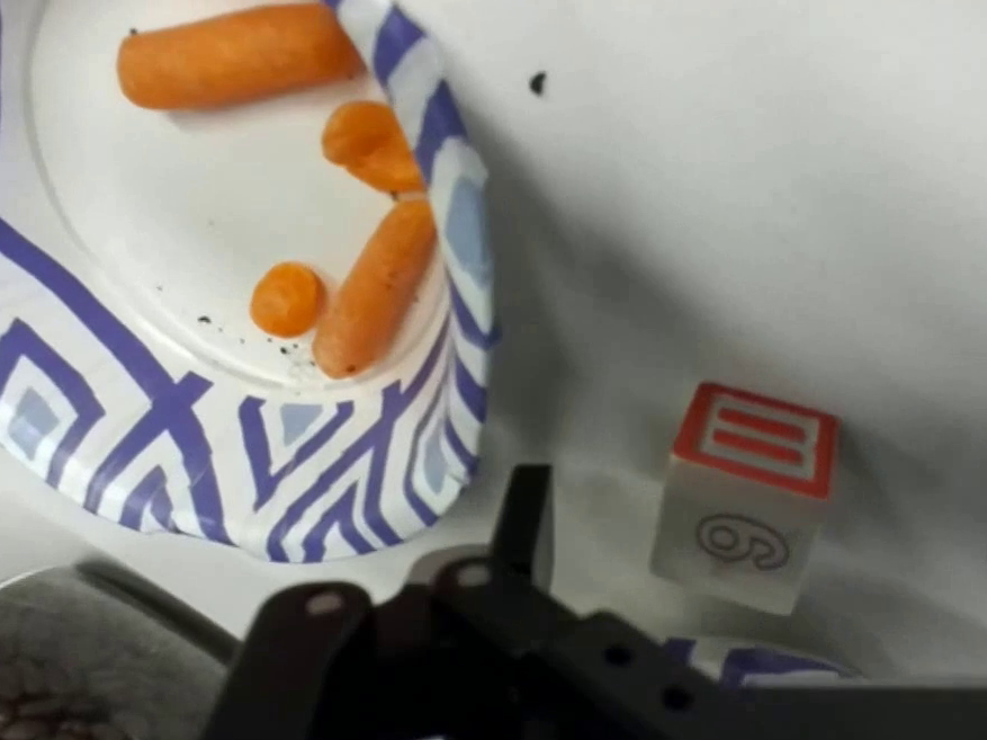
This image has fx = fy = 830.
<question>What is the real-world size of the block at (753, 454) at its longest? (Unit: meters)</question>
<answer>0.041 m</answer>
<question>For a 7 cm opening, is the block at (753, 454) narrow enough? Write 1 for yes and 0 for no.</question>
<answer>1</answer>
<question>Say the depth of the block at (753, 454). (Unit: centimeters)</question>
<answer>15.4 cm</answer>
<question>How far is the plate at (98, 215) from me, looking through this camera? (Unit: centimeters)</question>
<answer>19.4 cm</answer>
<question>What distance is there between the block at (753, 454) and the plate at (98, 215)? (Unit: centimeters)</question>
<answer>16.2 cm</answer>
